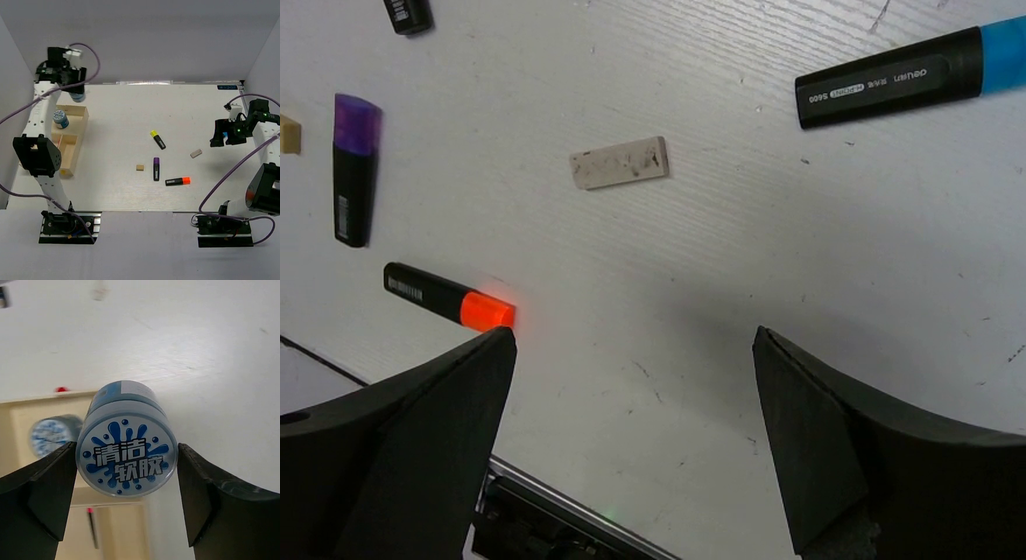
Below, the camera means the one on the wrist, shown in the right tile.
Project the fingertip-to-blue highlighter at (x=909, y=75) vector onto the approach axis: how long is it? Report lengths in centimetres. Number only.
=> 11.1
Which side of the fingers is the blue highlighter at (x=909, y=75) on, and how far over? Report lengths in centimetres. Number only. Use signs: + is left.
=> -11.5
